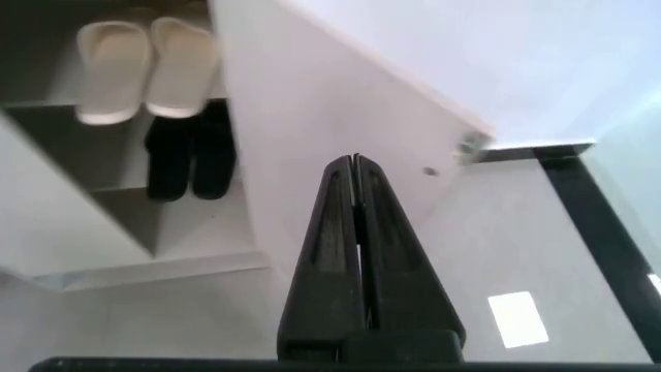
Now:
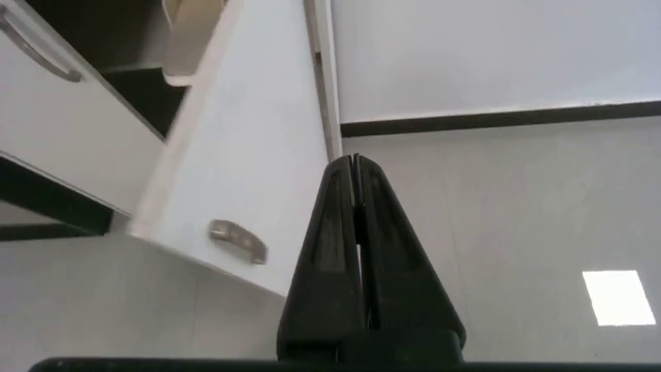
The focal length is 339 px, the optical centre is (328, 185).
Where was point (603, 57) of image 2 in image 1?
[486, 115]
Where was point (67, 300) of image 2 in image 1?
out of view
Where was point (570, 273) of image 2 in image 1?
[478, 298]
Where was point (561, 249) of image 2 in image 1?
[469, 279]
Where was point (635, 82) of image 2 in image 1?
[510, 135]
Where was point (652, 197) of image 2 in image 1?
[532, 230]
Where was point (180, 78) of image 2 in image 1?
[103, 115]
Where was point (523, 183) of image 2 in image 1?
[434, 221]
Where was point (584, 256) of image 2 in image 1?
[488, 284]
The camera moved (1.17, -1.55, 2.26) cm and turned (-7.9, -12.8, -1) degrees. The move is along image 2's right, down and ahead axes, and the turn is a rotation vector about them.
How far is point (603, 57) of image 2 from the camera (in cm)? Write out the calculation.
In image 1: (486, 115)
Lens distortion: small
Without the rotation = (486, 115) rotated by (7.9, 12.8, 1) degrees = (603, 54)
Disparity in y = 54 − 57 = -3 px, too small to triangulate
Depth by eye ≈ 86.6 cm
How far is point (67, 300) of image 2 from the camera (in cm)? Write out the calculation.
In image 1: out of view, so can't triangulate
Depth by eye ≈ 110.7 cm
